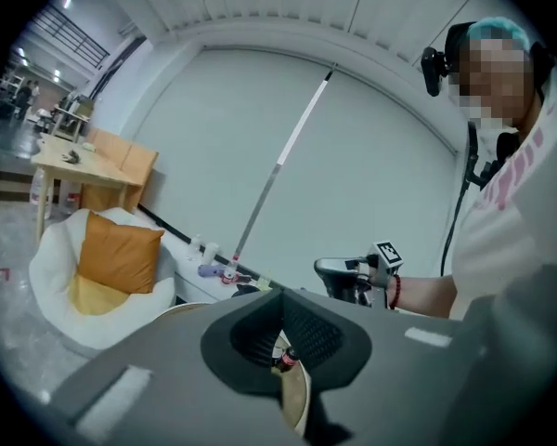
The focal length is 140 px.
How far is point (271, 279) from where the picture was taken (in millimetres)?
999

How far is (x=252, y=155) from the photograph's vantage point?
979 millimetres

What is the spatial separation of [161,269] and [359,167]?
1.512 m

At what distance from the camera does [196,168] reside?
993 mm

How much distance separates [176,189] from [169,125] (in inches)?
27.52

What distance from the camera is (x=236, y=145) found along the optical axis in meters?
0.980

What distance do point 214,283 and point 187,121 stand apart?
4.630ft

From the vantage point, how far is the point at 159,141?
100.1 centimetres

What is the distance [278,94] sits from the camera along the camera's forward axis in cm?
95.9

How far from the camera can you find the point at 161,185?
100.5cm

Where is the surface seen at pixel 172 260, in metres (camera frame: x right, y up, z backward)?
(-0.679, -0.241, -0.758)

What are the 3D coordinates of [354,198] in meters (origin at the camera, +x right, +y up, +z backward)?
(0.561, 0.183, -0.957)

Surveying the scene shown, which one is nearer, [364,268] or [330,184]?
[364,268]

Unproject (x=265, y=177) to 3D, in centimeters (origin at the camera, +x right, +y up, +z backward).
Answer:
(-9.0, 32.5, -98.0)

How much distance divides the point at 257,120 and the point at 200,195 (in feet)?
2.469

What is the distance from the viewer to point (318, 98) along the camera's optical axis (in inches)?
37.41

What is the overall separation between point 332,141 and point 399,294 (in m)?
1.087

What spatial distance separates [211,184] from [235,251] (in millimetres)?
541

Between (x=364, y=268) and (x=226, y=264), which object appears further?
(x=226, y=264)

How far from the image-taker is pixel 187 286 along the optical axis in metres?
0.832

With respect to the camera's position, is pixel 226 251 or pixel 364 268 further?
pixel 226 251
